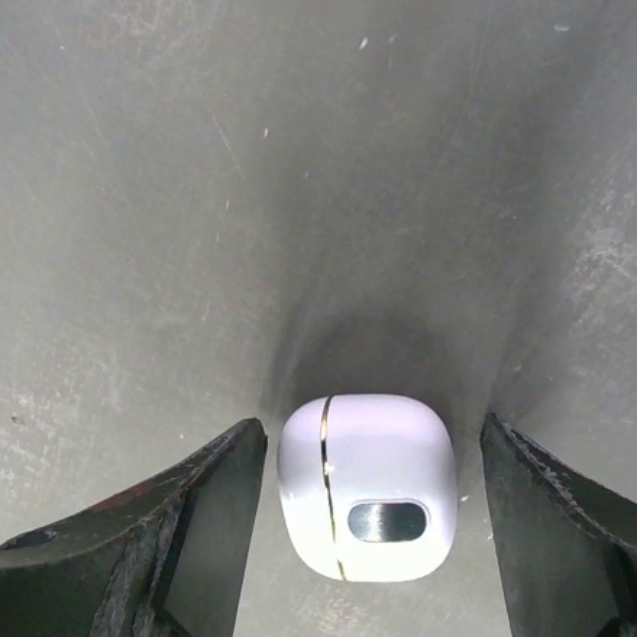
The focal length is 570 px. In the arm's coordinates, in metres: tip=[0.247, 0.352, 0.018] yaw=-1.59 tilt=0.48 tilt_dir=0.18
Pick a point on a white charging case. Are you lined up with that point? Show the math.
White charging case: at (366, 462)
Spot straight below the gripper: (373, 429)
Error right in the image ≈ 0.000 m
Error up in the image ≈ 0.002 m
Image right, in the arm's axes = (cos(yaw), sin(yaw)) = (cos(-1.59), sin(-1.59)) = (-0.019, -1.000)
Image up, in the arm's axes = (-sin(yaw), cos(yaw)) = (1.000, -0.019)
Move = error right * image right + error up * image up = 0.000 * (-0.019, -1.000) + 0.002 * (1.000, -0.019) = (0.002, 0.000) m
New position = tip + move = (0.247, 0.352) + (0.002, 0.000) = (0.249, 0.352) m
Distance to move = sqrt(0.002^2 + 0.000^2) = 0.002 m
Lined up (within 0.02 m)? 0.002 < 0.02, so yes
